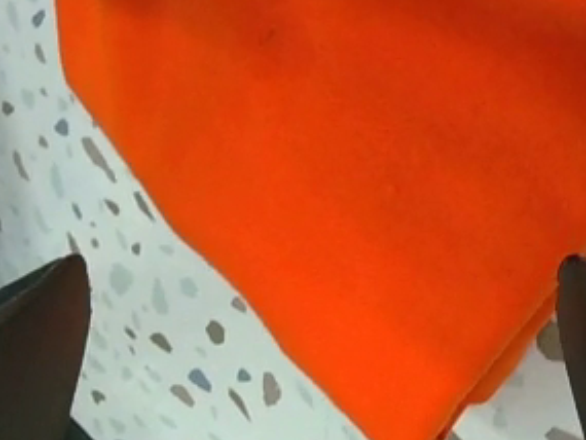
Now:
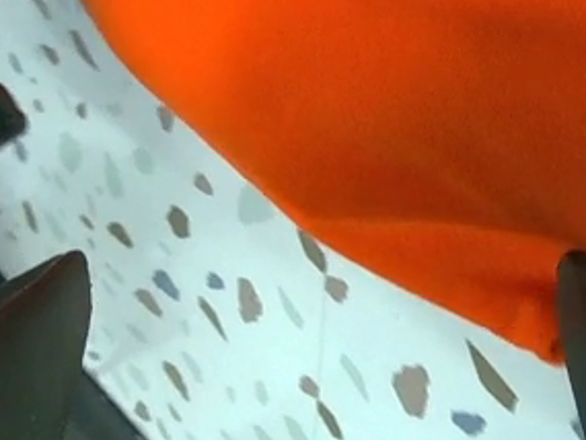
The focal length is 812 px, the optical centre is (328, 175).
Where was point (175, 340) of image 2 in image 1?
[204, 424]
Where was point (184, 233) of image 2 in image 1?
[219, 340]
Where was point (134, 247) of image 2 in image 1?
[173, 352]
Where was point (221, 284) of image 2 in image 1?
[248, 377]
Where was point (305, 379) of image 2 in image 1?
out of view
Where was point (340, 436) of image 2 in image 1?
out of view
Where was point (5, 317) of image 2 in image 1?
on the gripper
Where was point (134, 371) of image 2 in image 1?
out of view
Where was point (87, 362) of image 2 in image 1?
out of view
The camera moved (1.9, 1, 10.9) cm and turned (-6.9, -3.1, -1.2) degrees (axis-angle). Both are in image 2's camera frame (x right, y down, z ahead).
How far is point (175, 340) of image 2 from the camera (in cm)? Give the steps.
Match in image 1: (204, 424)
Lens distortion: small
With the camera's turn undone = (204, 424) rotated by (6.9, 3.1, 1.2) degrees = (248, 317)
Shift in x = 248 - 175 = 73 px
Pixels from centre = 248 - 328 = -80 px
Depth = (focal length * move right - pixels from centre * move ahead) / shift = (812 * 1.9 - (-80) * 10.9) / 73 = (1542.8 - (-872)) / 73 = 2414.8 / 73 = 33.1 cm
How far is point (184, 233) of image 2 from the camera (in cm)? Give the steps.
Match in image 1: (219, 340)
Lens distortion: small
With the camera's turn undone = (219, 340) rotated by (6.9, 3.1, 1.2) degrees = (263, 238)
Shift in x = 263 - 184 = 79 px
Pixels from centre = 263 - 328 = -65 px
Depth = (focal length * move right - pixels from centre * move ahead) / shift = (812 * 1.9 - (-65) * 10.9) / 79 = (1542.8 - (-708.5)) / 79 = 2251.3 / 79 = 28.5 cm
